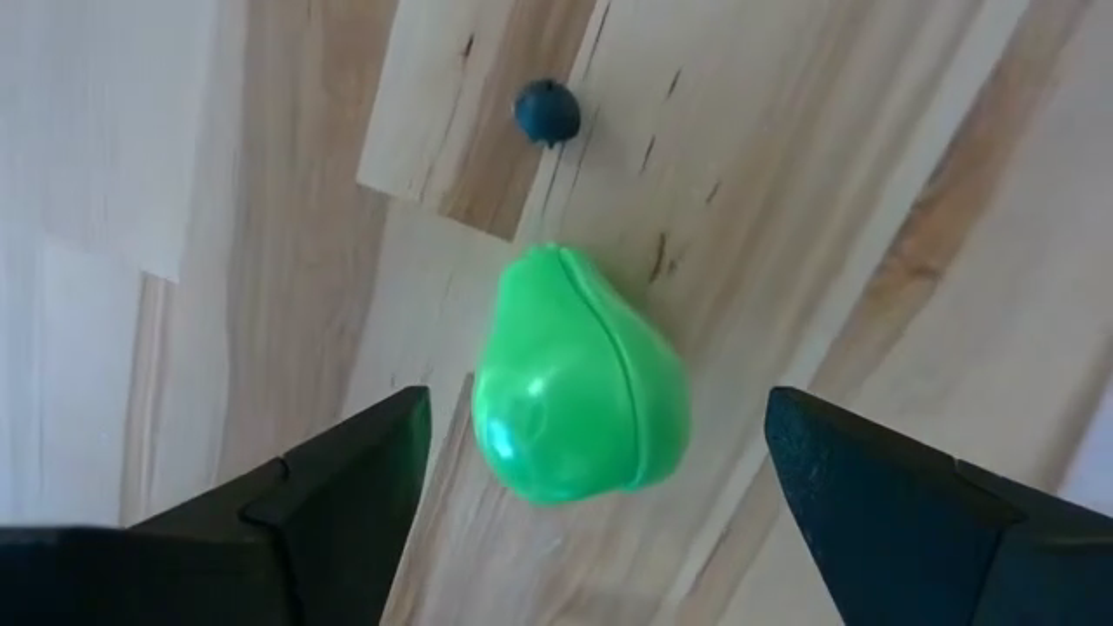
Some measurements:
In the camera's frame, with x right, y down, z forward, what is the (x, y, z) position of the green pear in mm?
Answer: (4, 13, 115)
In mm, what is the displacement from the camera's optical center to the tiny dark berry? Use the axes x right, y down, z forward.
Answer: (-3, -46, 127)
